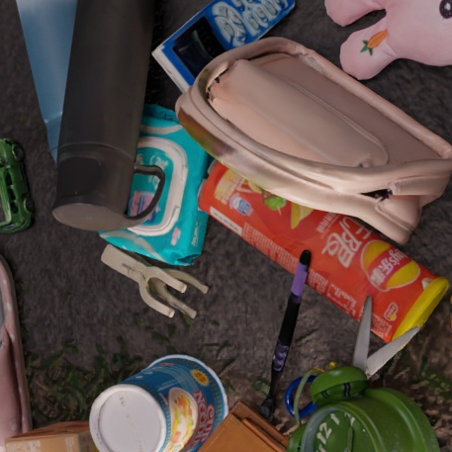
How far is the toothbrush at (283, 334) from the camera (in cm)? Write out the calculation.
Edges: (306, 250), (265, 417)
Real span across the line of sight ≈ 14.7 cm
Span in the image = sqrt((306 - 265)^2 + (417 - 250)^2) = 172 px
Focal length ≈ 910 px
Depth = focal length * real span / span in the image = 910 * 14.7 / 172 = 77.8 cm
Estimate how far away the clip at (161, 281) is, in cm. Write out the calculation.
Edges: (106, 246), (206, 293)
Real span across the line of sight ≈ 9.9 cm
Span in the image = sqrt((206 - 106)^2 + (293 - 246)^2) = 110 px
Depth = focal length * real span / span in the image = 910 * 9.9 / 110 = 81.9 cm
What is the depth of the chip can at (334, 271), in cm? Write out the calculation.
Edges: (209, 170), (429, 317)
Real span across the line of sight ≈ 22.1 cm
Span in the image = sqrt((429 - 209)^2 + (317 - 170)^2) = 265 px
Depth = focal length * real span / span in the image = 910 * 22.1 / 265 = 75.9 cm
